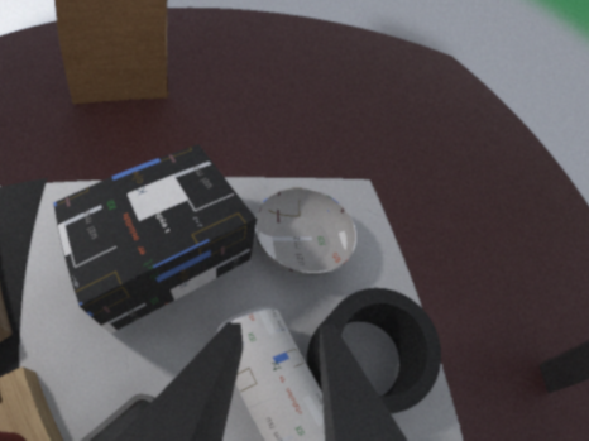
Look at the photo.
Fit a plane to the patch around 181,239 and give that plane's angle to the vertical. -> 90°
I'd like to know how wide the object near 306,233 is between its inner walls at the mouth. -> 99 mm
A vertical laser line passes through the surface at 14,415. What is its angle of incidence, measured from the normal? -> 0°
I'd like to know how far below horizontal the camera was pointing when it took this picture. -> 51°
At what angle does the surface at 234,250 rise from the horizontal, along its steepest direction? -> 90°
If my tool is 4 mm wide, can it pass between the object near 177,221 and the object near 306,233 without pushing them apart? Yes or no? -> Yes
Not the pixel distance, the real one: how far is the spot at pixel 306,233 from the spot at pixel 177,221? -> 142 mm
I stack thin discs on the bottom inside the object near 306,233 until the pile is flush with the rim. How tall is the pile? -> 24 mm
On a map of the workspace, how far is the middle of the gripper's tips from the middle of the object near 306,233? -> 135 mm
